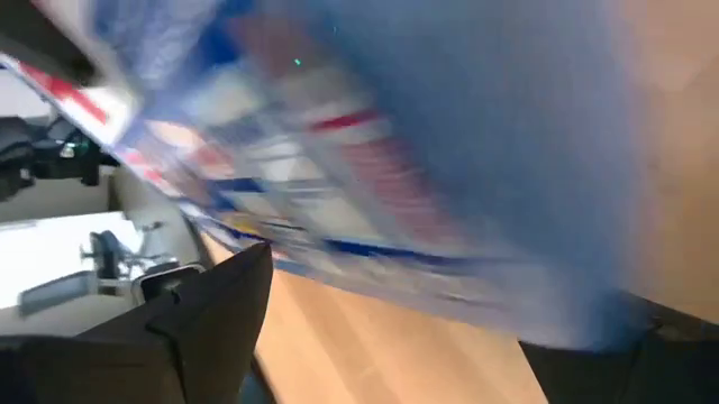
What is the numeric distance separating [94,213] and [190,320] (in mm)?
4551

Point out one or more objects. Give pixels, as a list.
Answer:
- pack [371,168]

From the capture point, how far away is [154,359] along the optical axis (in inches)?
2.09

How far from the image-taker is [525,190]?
0.358 ft

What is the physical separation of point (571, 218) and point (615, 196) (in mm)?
12

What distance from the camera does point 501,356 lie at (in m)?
0.112

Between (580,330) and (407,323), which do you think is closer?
(580,330)

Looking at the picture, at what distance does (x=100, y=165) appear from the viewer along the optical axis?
0.608 m

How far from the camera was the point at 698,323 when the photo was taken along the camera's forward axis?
6.1 centimetres

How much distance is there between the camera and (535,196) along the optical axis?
108 mm

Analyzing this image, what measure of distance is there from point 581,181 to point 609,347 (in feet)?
0.168

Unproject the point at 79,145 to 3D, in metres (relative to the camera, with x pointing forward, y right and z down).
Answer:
(0.576, -0.443, -0.089)

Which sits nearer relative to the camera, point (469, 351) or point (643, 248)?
point (643, 248)

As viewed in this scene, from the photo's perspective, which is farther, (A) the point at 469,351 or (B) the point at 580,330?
(A) the point at 469,351

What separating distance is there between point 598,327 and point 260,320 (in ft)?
0.250

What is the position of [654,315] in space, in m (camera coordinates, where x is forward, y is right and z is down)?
(0.063, 0.052, 0.020)

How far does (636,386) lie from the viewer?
0.061 metres

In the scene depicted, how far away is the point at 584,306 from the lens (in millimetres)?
74
